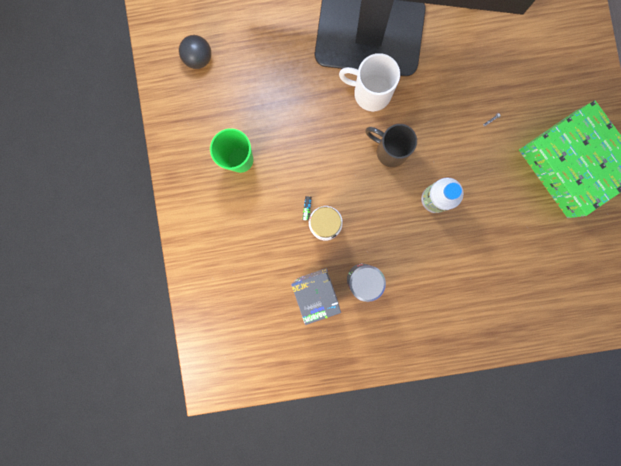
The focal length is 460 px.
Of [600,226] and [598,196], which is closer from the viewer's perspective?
[598,196]

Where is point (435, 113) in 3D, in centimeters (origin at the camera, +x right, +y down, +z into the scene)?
(26.4, -25.2, 97.8)

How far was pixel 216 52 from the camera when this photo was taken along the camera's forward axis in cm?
99.7

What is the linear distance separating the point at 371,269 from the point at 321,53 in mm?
470

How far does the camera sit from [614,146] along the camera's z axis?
35.14 inches

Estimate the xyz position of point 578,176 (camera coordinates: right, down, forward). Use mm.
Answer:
(515, -108, 893)

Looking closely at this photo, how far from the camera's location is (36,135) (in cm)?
184.5

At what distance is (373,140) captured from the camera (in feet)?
3.140

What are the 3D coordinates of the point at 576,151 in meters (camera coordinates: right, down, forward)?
(0.512, -0.158, 0.895)

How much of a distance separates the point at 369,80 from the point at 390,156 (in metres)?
0.203

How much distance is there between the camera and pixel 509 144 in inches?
38.20

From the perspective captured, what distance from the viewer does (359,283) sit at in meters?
0.849

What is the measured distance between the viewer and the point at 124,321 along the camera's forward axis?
5.931 ft

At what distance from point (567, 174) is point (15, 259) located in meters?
1.913

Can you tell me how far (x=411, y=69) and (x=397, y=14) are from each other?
0.121m

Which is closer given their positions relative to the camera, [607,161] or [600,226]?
[607,161]

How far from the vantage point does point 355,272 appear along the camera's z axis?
0.851 m

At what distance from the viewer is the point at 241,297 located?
977 millimetres

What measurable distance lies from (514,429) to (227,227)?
142.6 cm

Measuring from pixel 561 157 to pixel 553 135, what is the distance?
45 mm
